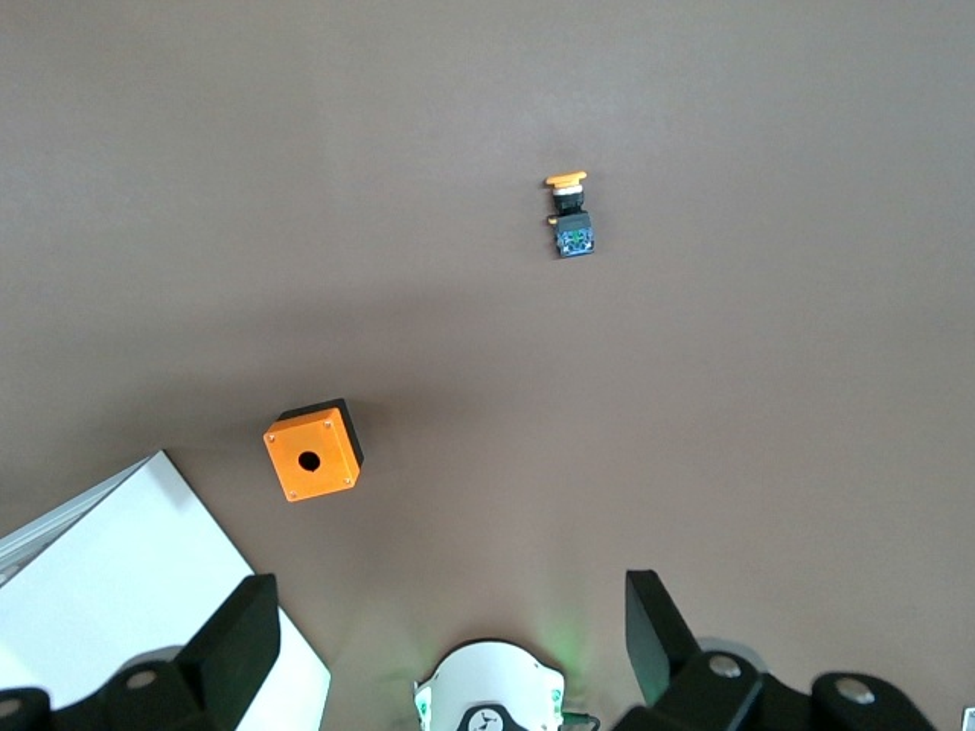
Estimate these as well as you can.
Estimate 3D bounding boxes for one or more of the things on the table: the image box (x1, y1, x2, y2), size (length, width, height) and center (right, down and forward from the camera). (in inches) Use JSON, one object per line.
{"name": "orange box", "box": [264, 399, 363, 501], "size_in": [3.3, 3.2, 2.4], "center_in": [-6.9, 3.2, 24.3]}

